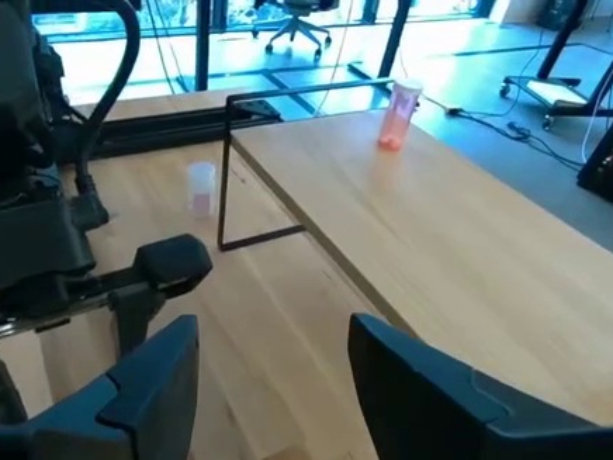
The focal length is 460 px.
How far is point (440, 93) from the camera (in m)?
3.038
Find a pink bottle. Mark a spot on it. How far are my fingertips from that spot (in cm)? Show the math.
Where the fingertips would meet: pixel (283, 332), depth ≈ 10.9 cm
Pink bottle: pixel (408, 89), depth ≈ 38.8 cm
Ahead = object depth − fingertip depth = 38.8 − 10.9 = 27.9 cm
Right of the fingertips ≈ 13.4 cm
Down from the fingertips ≈ -15.9 cm
Total distance = √(ahead² + right² + down²) = √(27.9² + 13.4² + (-15.9)²) = 34.8 cm
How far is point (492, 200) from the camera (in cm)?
37.3
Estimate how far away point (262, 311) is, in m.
0.456
